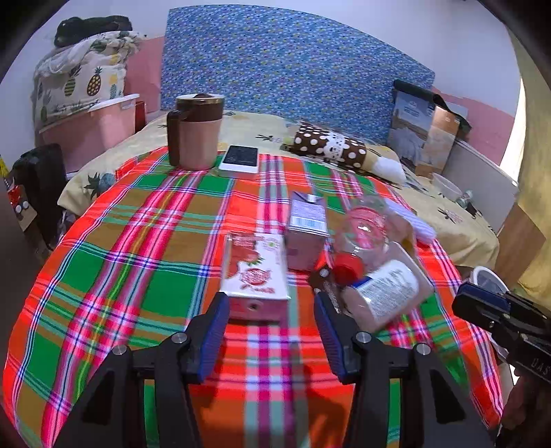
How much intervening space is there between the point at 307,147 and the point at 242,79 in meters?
0.805

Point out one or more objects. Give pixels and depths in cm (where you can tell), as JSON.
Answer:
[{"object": "plaid tabletop", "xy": [144, 241], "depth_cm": 20.3}, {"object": "clear bottle", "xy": [362, 237]}, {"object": "strawberry milk carton", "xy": [253, 272], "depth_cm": 16.3}]

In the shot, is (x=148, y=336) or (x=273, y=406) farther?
(x=148, y=336)

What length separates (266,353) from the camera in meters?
0.147

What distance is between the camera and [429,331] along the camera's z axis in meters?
0.179

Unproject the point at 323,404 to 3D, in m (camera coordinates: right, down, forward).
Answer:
(0.036, 0.117, 0.118)

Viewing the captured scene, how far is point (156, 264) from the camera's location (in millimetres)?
186

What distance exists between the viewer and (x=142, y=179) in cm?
29.5

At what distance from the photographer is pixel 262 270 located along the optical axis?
166mm

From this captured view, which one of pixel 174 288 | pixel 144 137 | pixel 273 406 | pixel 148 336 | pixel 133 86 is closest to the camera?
pixel 273 406

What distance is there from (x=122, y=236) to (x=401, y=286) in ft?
0.940

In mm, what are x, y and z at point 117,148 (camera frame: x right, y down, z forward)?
(-569, -341, 563)

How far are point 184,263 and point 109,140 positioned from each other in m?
0.913

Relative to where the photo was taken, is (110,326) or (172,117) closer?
(110,326)

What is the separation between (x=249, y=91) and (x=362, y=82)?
2.515 ft

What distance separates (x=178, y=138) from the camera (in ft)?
0.905

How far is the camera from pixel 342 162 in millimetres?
736

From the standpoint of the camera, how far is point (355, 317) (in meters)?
0.160
